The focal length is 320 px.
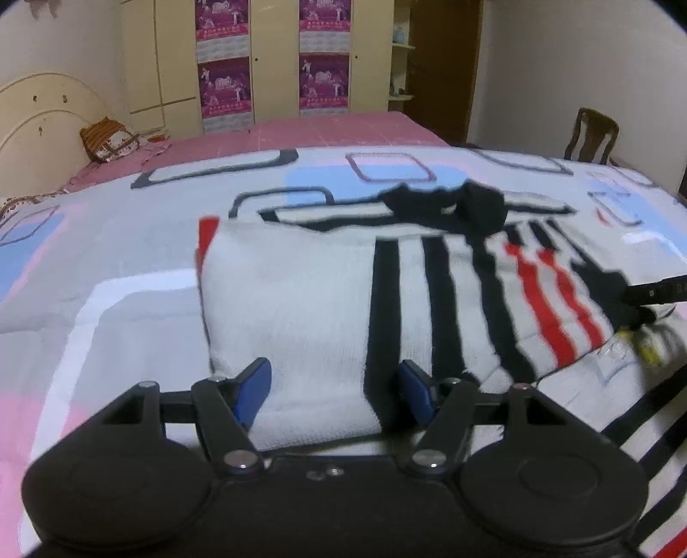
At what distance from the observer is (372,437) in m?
0.14

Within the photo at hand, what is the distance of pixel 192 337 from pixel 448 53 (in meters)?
3.51

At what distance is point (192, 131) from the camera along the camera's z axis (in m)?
2.06

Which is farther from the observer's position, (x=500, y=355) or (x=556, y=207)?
(x=556, y=207)

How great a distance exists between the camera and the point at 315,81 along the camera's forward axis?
2.07m

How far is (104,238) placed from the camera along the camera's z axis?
27.2 cm

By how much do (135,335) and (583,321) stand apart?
0.31 metres

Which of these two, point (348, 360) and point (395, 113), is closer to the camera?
point (348, 360)

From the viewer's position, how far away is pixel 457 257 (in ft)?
0.75

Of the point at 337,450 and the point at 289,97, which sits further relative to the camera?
the point at 289,97

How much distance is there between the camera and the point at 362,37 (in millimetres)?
1886

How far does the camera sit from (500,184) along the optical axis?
1.324ft

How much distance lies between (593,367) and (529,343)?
6.8 cm

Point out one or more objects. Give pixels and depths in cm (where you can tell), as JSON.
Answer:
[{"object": "grey quilt", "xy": [107, 258], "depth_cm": 24.4}, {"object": "pink sheet", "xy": [301, 133], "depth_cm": 143.5}, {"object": "headboard", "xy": [39, 116]}, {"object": "small white sweater", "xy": [301, 309], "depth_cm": 18.4}, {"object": "wooden chair", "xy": [593, 133]}]

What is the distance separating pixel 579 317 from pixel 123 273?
35.9 cm

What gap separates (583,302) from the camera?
196 millimetres

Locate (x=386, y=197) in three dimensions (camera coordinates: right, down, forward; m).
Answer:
(0.054, -0.102, 0.333)

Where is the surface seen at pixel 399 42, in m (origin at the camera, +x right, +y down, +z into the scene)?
(0.566, -2.258, 2.202)
